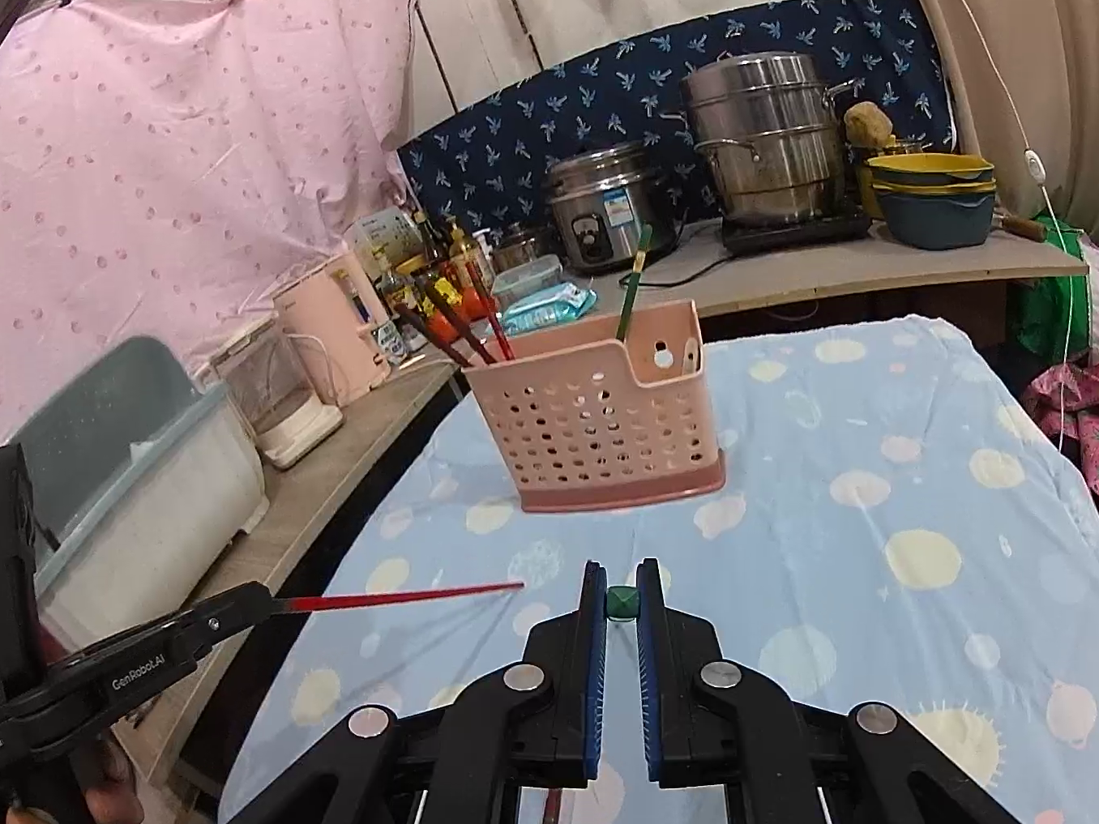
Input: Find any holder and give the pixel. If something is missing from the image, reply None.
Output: [605, 421]
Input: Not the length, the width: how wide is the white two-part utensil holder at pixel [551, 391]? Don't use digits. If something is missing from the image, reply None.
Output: None
